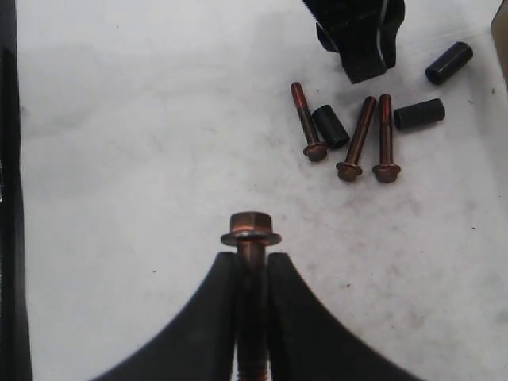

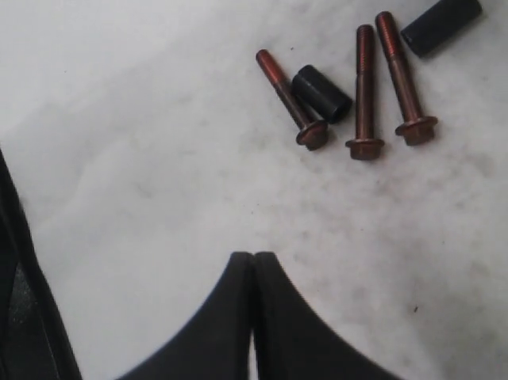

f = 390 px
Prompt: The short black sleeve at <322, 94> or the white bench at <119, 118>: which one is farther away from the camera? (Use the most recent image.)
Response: the white bench

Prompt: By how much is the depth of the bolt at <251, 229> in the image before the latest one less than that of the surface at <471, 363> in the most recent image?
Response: 76 millimetres

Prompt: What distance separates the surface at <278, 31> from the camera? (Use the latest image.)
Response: roughly 241 millimetres

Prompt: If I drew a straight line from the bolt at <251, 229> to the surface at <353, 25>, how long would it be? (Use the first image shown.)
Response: roughly 151 millimetres

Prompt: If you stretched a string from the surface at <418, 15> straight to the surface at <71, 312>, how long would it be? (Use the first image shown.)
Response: roughly 385 millimetres

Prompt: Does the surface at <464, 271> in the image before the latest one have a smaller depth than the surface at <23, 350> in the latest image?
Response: yes

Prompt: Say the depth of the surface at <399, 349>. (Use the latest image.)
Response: roughly 202 millimetres

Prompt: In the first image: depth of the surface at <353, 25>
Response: roughly 213 millimetres

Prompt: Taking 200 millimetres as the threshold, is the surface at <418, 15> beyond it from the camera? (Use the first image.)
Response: yes

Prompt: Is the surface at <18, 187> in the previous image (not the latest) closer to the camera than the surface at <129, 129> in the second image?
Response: no

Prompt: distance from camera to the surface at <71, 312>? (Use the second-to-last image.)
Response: roughly 319 millimetres

